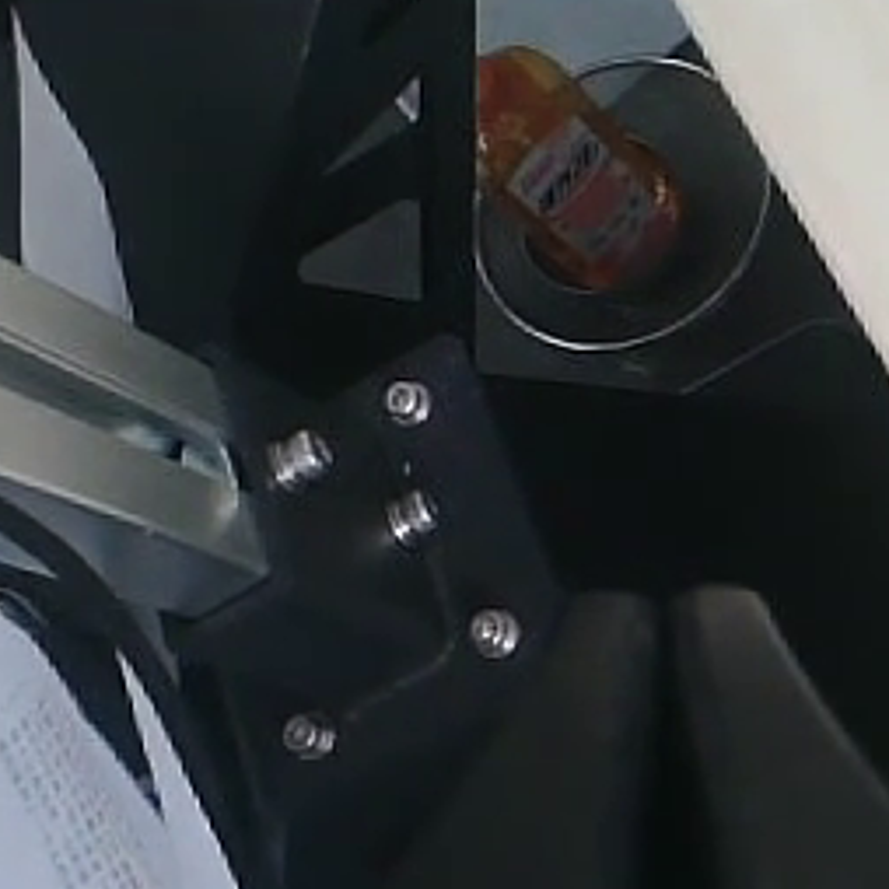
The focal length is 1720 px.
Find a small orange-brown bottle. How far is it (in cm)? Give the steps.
Position in the image: (589, 190)
Endpoints: (517, 220), (610, 120)
Span in the image = sqrt((610 - 517)**2 + (220 - 120)**2) = 137 px
Actual span ~ 10.2 cm
Depth = focal length * actual span / span in the image = 1720 * 10.2 / 137 = 128.1 cm
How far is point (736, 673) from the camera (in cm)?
10.2
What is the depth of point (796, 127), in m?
0.382
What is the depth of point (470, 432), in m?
0.346
